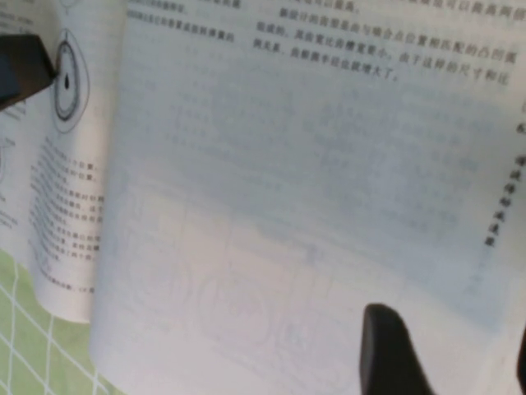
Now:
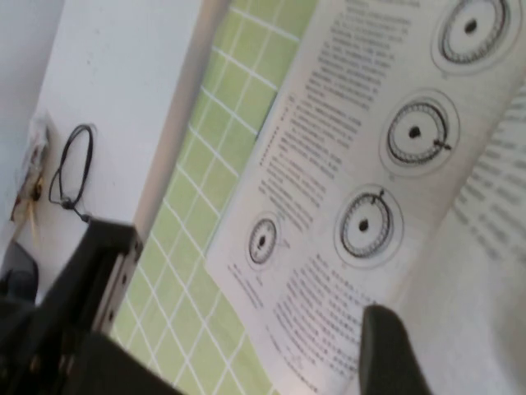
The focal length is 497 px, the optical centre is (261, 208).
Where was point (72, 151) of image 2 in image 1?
out of view
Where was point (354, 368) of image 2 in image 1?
[98, 246]
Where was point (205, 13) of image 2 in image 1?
out of view
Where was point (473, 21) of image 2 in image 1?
out of view
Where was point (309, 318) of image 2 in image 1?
[35, 211]
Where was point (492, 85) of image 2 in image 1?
out of view
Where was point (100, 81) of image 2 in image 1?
out of view
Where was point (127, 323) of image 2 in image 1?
out of view
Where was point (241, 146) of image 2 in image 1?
out of view
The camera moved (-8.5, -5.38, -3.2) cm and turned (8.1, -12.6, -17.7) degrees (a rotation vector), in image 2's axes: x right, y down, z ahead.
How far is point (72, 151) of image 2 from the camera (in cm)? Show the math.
Same point in image 1: out of view, so can't triangulate
Estimated depth: about 81.5 cm
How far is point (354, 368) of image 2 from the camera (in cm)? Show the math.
Same point in image 1: (98, 246)
Lens distortion: small
Corrected for the turn = (98, 246) rotated by (-8.1, 12.6, 17.7) degrees = (196, 280)
Parallax in x = 196 - 354 = -158 px
Pixels from centre = 196 - 261 = -65 px
Depth = (focal length * move right - pixels from centre * move ahead) / parallax = (497 * (-8.5) - (-65) * (-3.2)) / (-158) = (-4224.5 - 208) / (-158) = -4432.5 / (-158) = 28.1 cm
